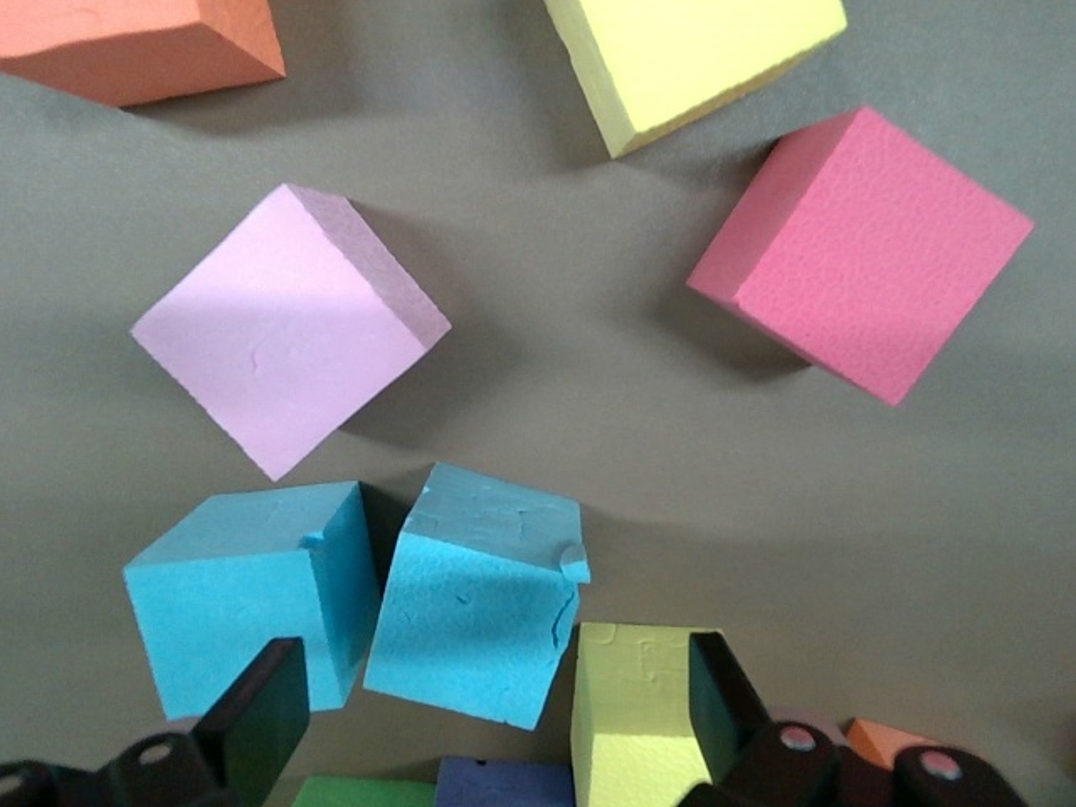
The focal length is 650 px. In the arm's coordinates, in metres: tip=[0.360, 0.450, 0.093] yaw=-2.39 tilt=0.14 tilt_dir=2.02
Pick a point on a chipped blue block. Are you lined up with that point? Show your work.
Chipped blue block: pixel (488, 572)
Spot straight below the gripper: (510, 570)
Error right in the image ≈ -0.006 m
Error up in the image ≈ -0.001 m
Image right, in the arm's axes = (cos(yaw), sin(yaw)) = (cos(-2.39), sin(-2.39)) = (-0.731, -0.683)
Image up, in the arm's axes = (-sin(yaw), cos(yaw)) = (0.683, -0.731)
Move = error right × image right + error up × image up = -0.006 × (-0.731, -0.683) + (-0.001) × (0.683, -0.731) = (0.004, 0.005) m
Goal = tip + move = (0.360, 0.450) + (0.004, 0.005) = (0.364, 0.455) m
Length of the move = √(0.004² + 0.005²) = 0.006 m
Lined up (within 0.02 m)? 0.006 < 0.02, so yes
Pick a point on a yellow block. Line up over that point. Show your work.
Yellow block: pixel (659, 63)
Spot straight below the gripper: (510, 570)
Error right in the image ≈ 0.042 m
Error up in the image ≈ 0.142 m
Image right, in the arm's axes = (cos(yaw), sin(yaw)) = (cos(-2.39), sin(-2.39)) = (-0.731, -0.683)
Image up, in the arm's axes = (-sin(yaw), cos(yaw)) = (0.683, -0.731)
Move = error right × image right + error up × image up = 0.042 × (-0.731, -0.683) + 0.142 × (0.683, -0.731) = (0.066, -0.132) m
Goal = tip + move = (0.360, 0.450) + (0.066, -0.132) = (0.426, 0.318) m
Length of the move = √(0.066² + (-0.132)²) = 0.148 m
Lined up already (within 0.02 m)? 0.148 ≥ 0.02, so no
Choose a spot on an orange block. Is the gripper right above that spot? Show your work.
Orange block: pixel (106, 51)
Spot straight below the gripper: (510, 570)
Error right in the image ≈ -0.104 m
Error up in the image ≈ 0.149 m
Image right, in the arm's axes = (cos(yaw), sin(yaw)) = (cos(-2.39), sin(-2.39)) = (-0.731, -0.683)
Image up, in the arm's axes = (-sin(yaw), cos(yaw)) = (0.683, -0.731)
Move = error right × image right + error up × image up = -0.104 × (-0.731, -0.683) + 0.149 × (0.683, -0.731) = (0.178, -0.038) m
Goal = tip + move = (0.360, 0.450) + (0.178, -0.038) = (0.538, 0.412) m
Length of the move = √(0.178² + (-0.038)²) = 0.182 m
Lined up (within 0.02 m)? 0.182 ≥ 0.02, so no
